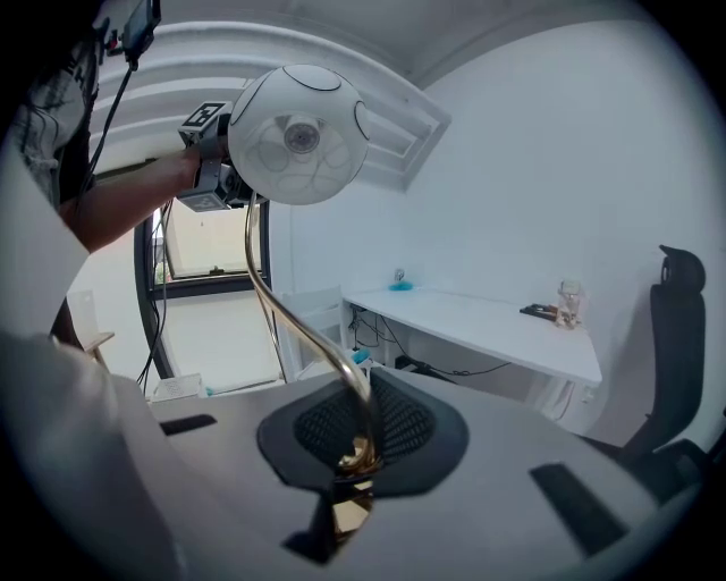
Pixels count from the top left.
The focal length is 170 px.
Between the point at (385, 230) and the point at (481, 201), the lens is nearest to the point at (481, 201).
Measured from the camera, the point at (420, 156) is one hundred thirteen centimetres away.
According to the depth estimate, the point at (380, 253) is one hundred twenty-six centimetres from the camera.
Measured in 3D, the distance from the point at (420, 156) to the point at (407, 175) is nineteen centimetres.
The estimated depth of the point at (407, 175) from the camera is one hundred twenty-seven centimetres.
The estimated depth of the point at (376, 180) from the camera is one hundred eighteen centimetres.
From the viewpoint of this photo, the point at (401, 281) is one hundred thirty-three centimetres away.
